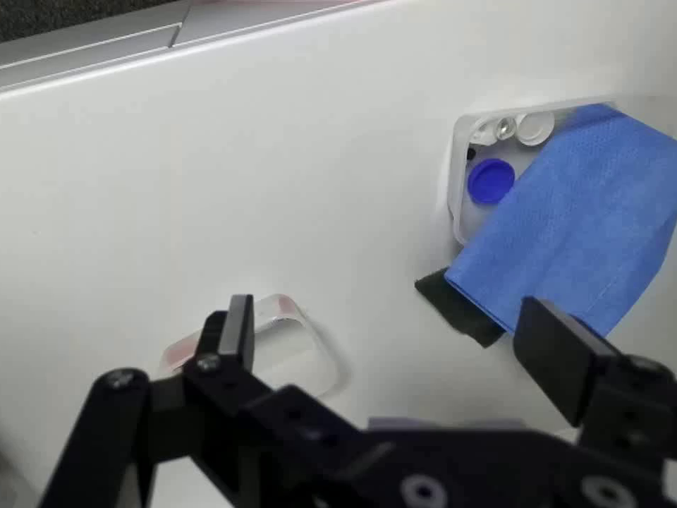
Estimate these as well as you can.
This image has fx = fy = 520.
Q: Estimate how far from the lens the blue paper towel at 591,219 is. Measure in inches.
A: roughly 16.0 inches
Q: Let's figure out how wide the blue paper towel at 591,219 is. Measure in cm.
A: roughly 13.2 centimetres
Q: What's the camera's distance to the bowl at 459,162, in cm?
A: roughly 42.0 centimetres
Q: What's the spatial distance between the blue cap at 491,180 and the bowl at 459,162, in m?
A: roughly 0.036 metres
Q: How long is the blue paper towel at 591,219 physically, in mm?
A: roughly 192 millimetres
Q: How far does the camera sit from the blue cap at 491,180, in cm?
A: roughly 43.3 centimetres
